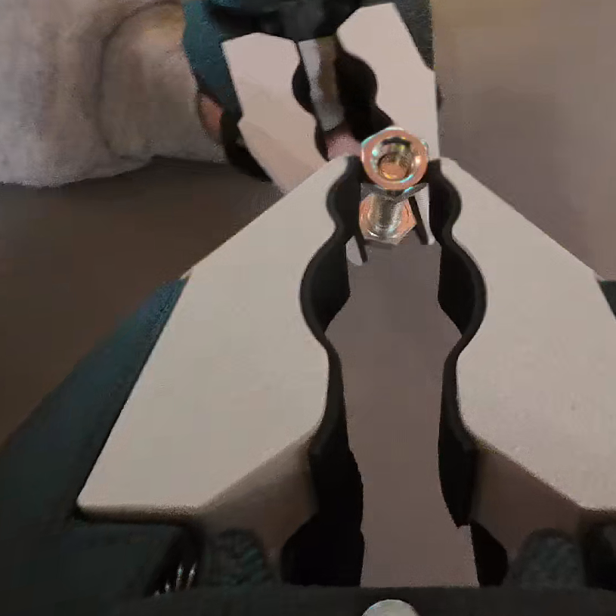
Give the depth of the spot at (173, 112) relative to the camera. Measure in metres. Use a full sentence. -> The spot at (173, 112) has a depth from the camera of 0.307 metres.
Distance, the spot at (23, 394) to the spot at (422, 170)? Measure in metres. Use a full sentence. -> Going straight from the spot at (23, 394) to the spot at (422, 170) covers 0.254 metres.
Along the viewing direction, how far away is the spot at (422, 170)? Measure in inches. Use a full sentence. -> The z-distance from the camera to the spot at (422, 170) is 5.5 inches.
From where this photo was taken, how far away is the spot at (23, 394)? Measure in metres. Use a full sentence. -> The z-distance from the camera to the spot at (23, 394) is 0.324 metres.
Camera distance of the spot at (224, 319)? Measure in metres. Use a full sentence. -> Measured from the camera, the spot at (224, 319) is 0.093 metres away.
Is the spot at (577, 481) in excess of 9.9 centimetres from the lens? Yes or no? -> No.
